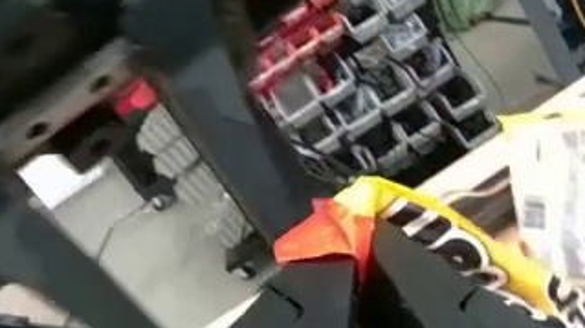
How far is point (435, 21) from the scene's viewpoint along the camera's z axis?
88.97 inches

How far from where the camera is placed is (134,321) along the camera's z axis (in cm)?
12.8

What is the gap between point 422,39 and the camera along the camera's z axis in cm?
222.2

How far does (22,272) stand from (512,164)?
0.451 meters

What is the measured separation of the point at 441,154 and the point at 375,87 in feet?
1.270

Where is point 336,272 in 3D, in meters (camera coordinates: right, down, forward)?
(0.006, 0.014, 0.080)

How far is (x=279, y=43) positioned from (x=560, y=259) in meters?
1.853

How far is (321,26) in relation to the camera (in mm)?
2203

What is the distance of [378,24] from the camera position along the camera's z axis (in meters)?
2.197

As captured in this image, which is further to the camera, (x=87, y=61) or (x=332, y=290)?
(x=87, y=61)

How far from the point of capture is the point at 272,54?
2227 millimetres

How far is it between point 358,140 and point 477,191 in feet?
5.350

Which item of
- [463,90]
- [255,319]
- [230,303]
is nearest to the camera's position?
[255,319]

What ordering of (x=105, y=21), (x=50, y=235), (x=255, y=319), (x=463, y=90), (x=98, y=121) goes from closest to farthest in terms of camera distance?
(x=255, y=319)
(x=50, y=235)
(x=105, y=21)
(x=98, y=121)
(x=463, y=90)

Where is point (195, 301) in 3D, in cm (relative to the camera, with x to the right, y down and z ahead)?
(-46.8, 66.1, 289.2)

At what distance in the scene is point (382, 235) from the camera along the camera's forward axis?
9.4cm

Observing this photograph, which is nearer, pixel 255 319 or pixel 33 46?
pixel 255 319

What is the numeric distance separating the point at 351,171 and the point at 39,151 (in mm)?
2183

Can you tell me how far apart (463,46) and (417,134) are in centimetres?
174.7

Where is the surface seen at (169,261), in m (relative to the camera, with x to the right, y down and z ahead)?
(-0.719, 0.567, 3.507)

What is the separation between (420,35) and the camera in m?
2.223

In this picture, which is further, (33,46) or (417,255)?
(33,46)

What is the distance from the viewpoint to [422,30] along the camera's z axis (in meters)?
2.235
